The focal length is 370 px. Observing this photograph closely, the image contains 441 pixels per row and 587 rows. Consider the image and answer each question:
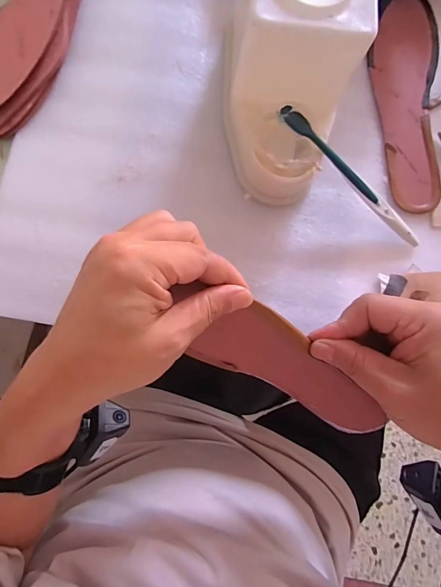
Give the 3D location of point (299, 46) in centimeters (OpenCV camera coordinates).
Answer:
(6.0, -18.7, 29.1)

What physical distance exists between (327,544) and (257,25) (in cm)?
52.7

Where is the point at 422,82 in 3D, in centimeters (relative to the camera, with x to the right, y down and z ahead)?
(21.4, -22.3, 40.7)

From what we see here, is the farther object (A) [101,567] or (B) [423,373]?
(A) [101,567]

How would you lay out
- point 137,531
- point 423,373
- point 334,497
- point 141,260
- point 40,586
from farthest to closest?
point 334,497 → point 137,531 → point 40,586 → point 423,373 → point 141,260

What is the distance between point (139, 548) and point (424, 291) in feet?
1.131

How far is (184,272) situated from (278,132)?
0.209m

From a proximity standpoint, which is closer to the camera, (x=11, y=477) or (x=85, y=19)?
(x=11, y=477)

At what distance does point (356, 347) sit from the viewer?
252 millimetres

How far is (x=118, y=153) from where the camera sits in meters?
0.365

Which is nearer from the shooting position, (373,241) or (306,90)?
(306,90)

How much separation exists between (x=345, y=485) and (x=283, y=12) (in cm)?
53.4

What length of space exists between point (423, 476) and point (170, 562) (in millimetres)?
225

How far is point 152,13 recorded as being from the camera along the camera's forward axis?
393mm

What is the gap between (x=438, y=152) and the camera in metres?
0.396

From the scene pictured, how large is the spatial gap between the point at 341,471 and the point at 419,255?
0.314 m

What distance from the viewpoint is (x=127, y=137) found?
36.8 cm

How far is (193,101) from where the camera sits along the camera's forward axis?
0.375 metres

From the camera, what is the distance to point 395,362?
0.237m

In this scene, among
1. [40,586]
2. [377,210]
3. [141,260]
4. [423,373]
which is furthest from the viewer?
[377,210]

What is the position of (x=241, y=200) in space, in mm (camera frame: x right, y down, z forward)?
(20, -90, 367)

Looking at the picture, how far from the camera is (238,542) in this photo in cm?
31.6

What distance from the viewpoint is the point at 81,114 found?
14.60 inches
